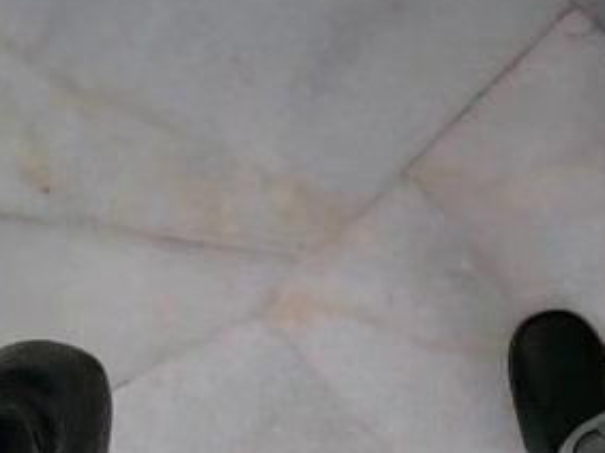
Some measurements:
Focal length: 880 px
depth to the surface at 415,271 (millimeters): 640
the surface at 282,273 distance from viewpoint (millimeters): 658
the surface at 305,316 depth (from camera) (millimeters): 652
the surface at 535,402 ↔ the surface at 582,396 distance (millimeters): 33
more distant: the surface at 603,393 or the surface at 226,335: surface at 226,335
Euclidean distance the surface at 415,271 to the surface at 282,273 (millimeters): 99
